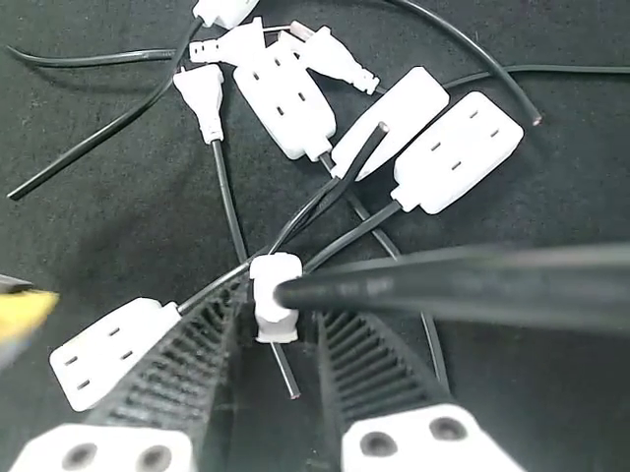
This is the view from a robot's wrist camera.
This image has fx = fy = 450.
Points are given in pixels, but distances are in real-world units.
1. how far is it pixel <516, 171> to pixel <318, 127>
Approx. 8.9 centimeters.
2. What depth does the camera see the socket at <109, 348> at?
Approx. 19.0 centimeters.
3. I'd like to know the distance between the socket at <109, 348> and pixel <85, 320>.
Approx. 3.9 centimeters.
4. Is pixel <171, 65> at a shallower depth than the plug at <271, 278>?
No.
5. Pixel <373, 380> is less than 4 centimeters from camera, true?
No.
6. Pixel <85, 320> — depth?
Approx. 22.0 centimeters.
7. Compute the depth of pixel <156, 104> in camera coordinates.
Approx. 24.2 centimeters.
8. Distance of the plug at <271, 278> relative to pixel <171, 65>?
Approx. 16.9 centimeters.
